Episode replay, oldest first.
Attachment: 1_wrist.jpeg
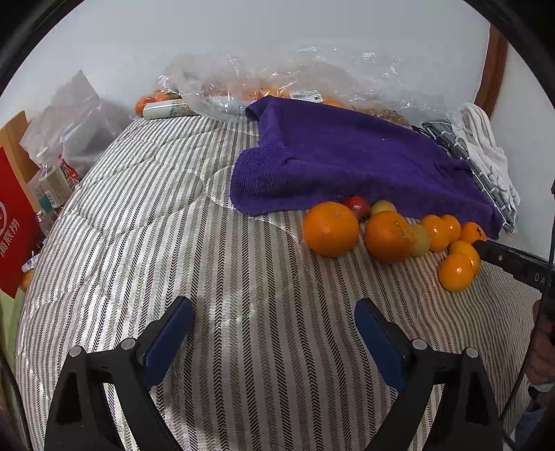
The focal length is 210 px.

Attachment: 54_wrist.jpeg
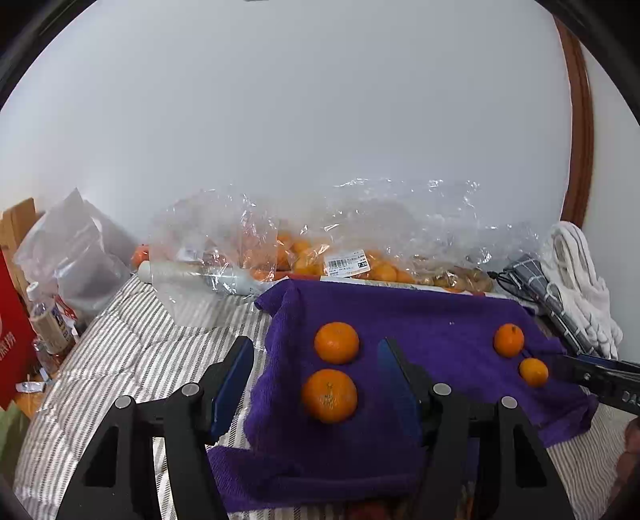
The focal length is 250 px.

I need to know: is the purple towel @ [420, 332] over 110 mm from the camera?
Yes

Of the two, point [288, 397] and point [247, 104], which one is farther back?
Point [247, 104]

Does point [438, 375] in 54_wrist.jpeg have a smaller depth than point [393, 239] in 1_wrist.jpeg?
No

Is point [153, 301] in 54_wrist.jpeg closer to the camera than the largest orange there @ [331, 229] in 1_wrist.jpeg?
No

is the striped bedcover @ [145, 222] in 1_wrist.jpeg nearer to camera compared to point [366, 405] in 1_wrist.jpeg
No

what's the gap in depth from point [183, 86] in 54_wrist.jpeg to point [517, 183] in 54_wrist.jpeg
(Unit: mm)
Approximately 96 mm

